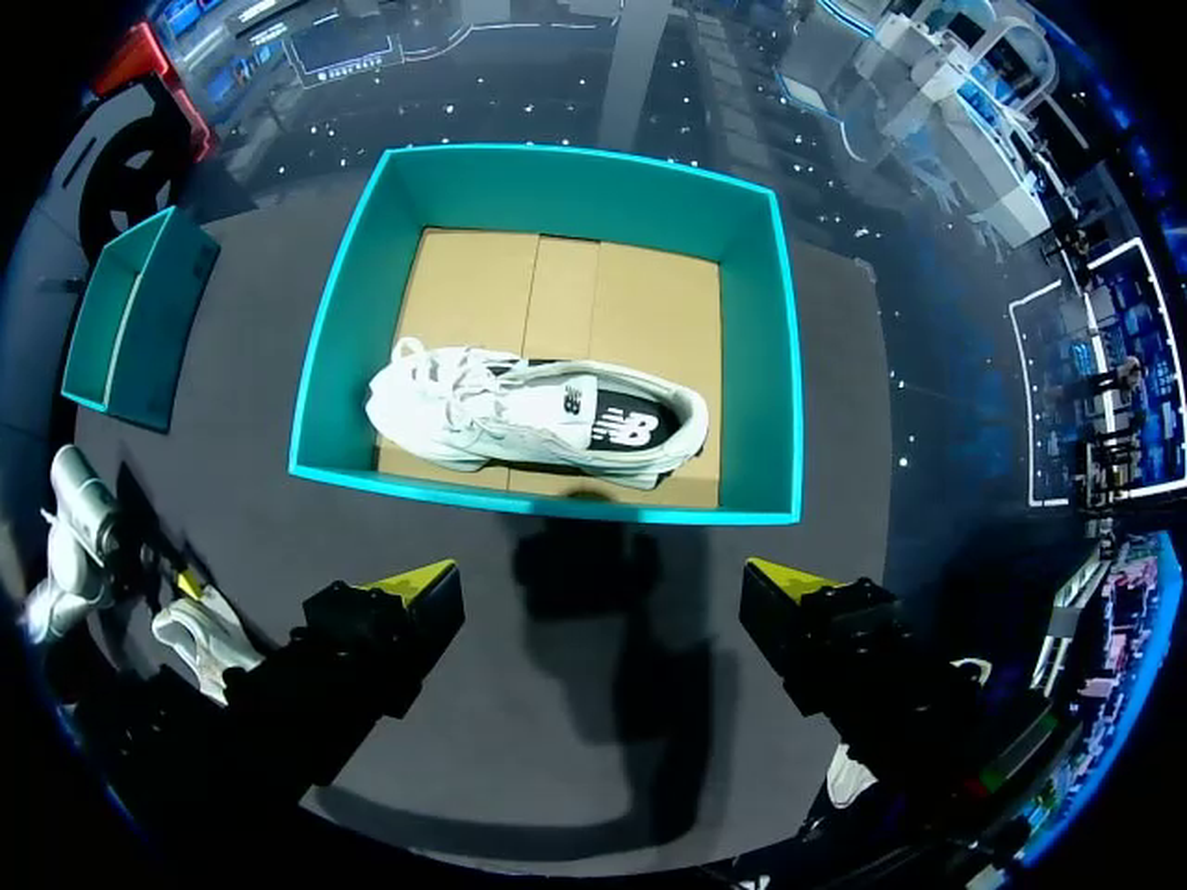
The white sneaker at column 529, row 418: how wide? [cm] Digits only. 7.6
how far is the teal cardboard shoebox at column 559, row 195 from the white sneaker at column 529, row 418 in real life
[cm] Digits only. 22.8
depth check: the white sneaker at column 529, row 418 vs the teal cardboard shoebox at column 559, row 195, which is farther teal cardboard shoebox
